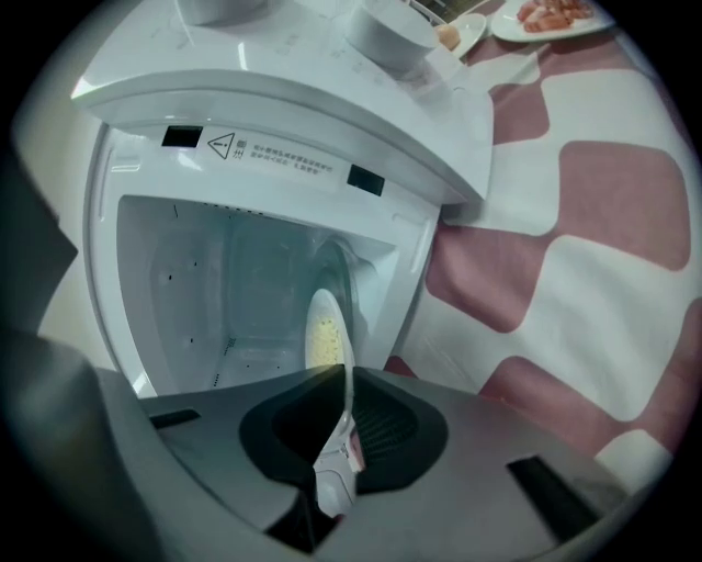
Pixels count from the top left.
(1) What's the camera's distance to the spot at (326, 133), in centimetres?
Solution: Estimated at 5.9 cm.
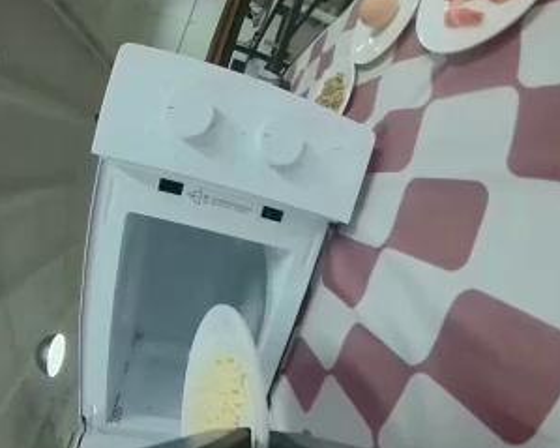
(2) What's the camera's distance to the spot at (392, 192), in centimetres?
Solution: Estimated at 25.6 cm.
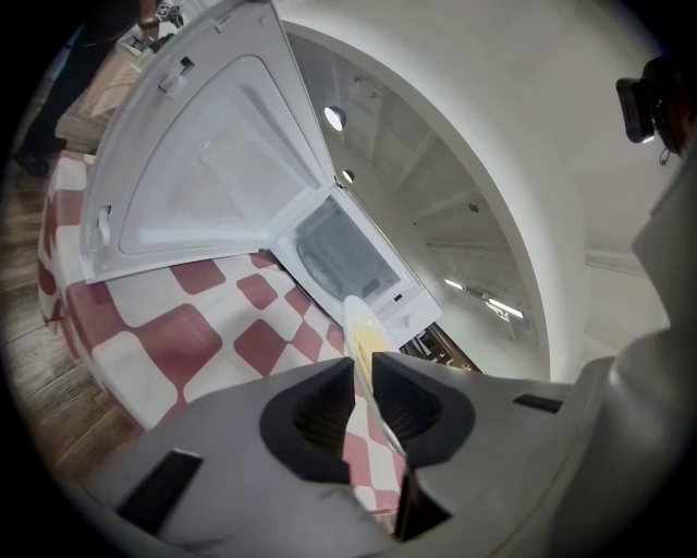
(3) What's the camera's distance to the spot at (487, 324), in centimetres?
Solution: Estimated at 424.0 cm.
